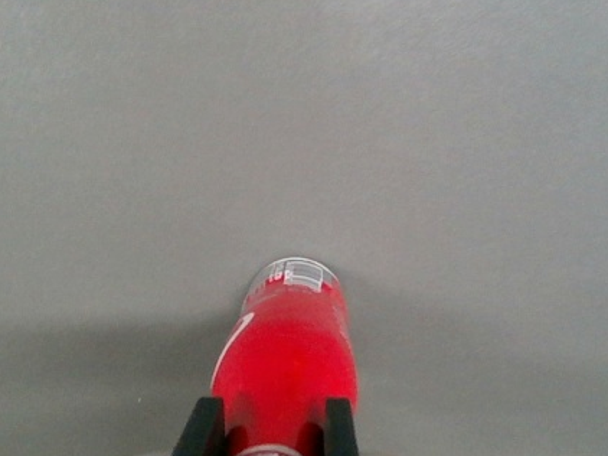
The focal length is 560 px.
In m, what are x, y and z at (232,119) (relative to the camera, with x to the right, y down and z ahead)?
(-0.037, -0.056, 0.286)

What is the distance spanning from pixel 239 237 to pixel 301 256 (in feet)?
0.11

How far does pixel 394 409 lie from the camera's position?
0.31 metres

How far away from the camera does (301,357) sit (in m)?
0.17

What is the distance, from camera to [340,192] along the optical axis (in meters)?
0.29

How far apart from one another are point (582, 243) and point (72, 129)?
27.5 centimetres

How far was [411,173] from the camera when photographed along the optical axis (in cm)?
29.0

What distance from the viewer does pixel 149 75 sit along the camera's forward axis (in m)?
0.28

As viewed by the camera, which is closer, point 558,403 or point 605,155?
point 605,155

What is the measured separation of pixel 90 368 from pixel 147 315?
0.05m

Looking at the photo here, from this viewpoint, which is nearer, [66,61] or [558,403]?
[66,61]

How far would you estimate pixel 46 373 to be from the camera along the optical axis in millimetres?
305

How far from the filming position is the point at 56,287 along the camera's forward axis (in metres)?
0.30

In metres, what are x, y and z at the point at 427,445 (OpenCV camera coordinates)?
(0.070, 0.124, 0.313)

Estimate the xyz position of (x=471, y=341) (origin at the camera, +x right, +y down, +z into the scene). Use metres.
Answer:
(0.092, 0.062, 0.304)

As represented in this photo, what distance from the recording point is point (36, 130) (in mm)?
286

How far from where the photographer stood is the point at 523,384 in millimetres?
308

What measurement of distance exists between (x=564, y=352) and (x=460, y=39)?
17.8 cm

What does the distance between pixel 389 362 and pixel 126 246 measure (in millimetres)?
157

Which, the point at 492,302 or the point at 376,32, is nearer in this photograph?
the point at 376,32

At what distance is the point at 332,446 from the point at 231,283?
0.18 m
